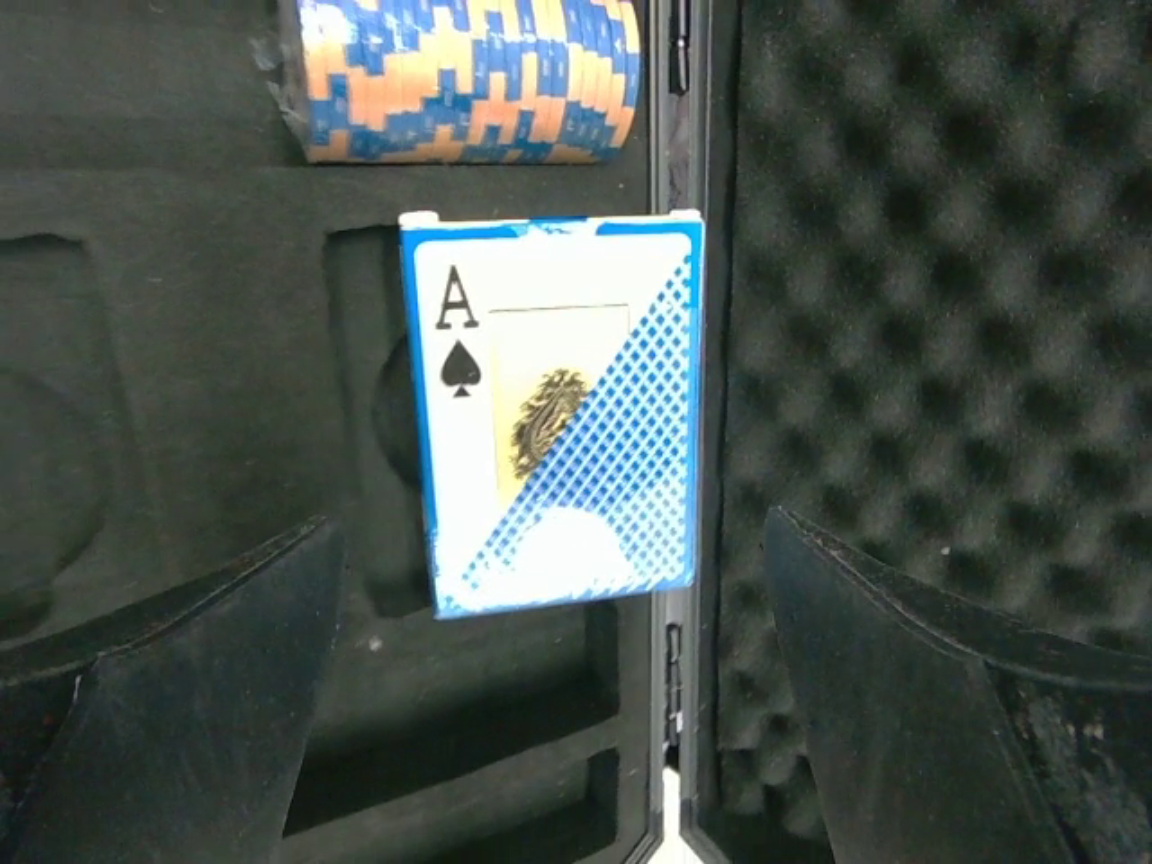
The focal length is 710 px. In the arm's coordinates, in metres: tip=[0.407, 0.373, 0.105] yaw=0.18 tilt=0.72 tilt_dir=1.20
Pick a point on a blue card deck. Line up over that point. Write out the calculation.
Blue card deck: at (560, 414)
Where the gripper would land: (526, 504)
Offset right in the picture ≈ 0.009 m
Offset up in the picture ≈ 0.021 m
Picture right, in the arm's axes = (cos(yaw), sin(yaw)) = (cos(0.18), sin(0.18)) = (0.984, 0.179)
Picture up, in the arm's axes = (-sin(yaw), cos(yaw)) = (-0.179, 0.984)
Move = offset right · picture right + offset up · picture up = 0.009 · (0.984, 0.179) + 0.021 · (-0.179, 0.984) = (0.005, 0.022) m
New position = tip + move = (0.407, 0.373) + (0.005, 0.022) = (0.412, 0.395) m
Distance to move = √(0.005² + 0.022²) = 0.023 m
Lined up to begin with (within 0.02 m)? 0.023 ≥ 0.02, so no
